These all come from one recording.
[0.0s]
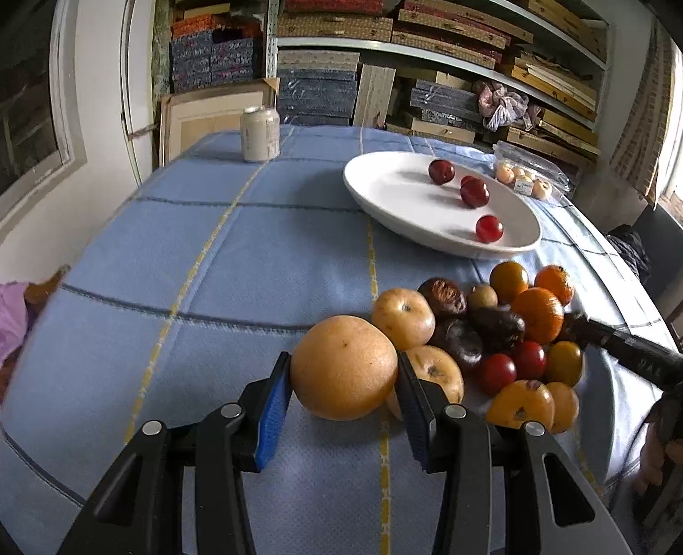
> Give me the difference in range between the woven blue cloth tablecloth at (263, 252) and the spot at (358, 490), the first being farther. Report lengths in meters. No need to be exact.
0.13 m.
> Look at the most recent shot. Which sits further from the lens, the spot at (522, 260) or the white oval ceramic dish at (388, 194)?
The white oval ceramic dish at (388, 194).
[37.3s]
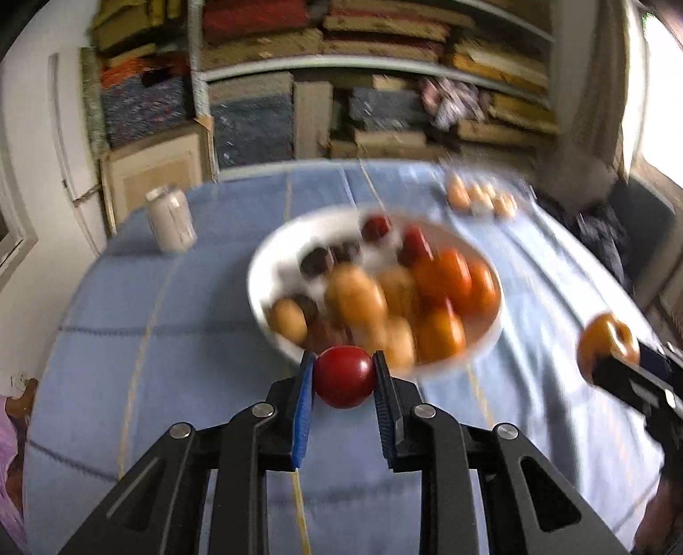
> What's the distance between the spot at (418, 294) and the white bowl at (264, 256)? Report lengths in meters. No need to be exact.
0.16 m.
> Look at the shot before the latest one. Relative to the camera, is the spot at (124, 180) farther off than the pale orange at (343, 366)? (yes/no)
Yes.
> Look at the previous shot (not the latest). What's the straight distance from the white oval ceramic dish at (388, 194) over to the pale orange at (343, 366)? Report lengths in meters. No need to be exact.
0.28 m.
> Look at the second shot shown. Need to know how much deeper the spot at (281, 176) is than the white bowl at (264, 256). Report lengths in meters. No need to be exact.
0.26 m.
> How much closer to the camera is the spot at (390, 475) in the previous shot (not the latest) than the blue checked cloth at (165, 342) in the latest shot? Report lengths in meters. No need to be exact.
0.11 m.
